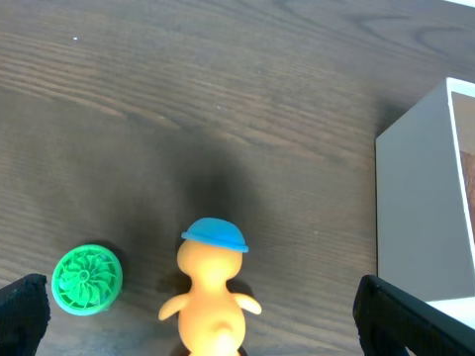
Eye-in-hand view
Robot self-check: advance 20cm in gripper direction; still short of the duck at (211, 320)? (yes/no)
No

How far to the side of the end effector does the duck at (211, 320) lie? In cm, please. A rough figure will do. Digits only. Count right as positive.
1

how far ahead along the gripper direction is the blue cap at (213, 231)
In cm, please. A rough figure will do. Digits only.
13

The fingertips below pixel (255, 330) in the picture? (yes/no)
No

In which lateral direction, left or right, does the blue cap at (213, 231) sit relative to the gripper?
right

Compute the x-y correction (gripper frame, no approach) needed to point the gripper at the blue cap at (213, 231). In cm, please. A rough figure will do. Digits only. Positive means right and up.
1, -7

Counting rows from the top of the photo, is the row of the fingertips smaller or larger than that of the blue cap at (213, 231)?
Larger

